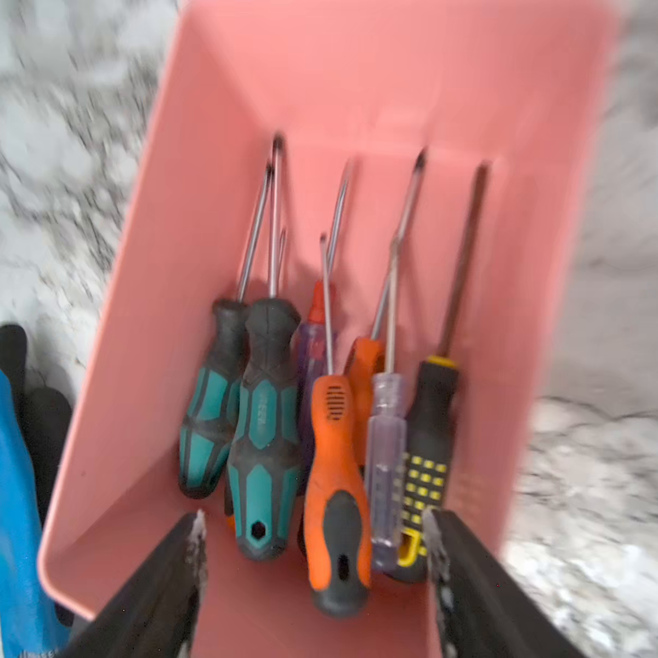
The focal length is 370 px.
**Question:** Camera view: the orange-handled screwdriver at (336,519) left or right of the gripper?
**Answer:** right

**Question:** Along the tool's pointing axis, how far past the tip is the orange-handled screwdriver at (336,519) in inches?
**Answer:** 1.3 inches

